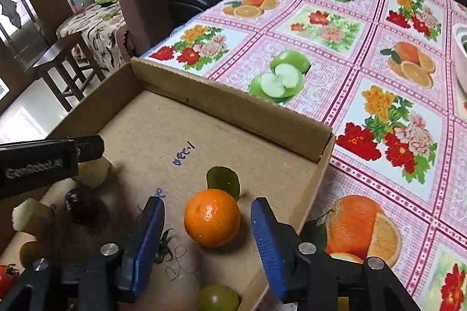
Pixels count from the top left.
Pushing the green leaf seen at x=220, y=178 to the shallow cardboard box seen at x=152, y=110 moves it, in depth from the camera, farther
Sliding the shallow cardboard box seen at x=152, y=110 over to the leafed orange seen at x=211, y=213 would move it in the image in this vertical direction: down.
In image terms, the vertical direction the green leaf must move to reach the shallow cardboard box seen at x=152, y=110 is up.
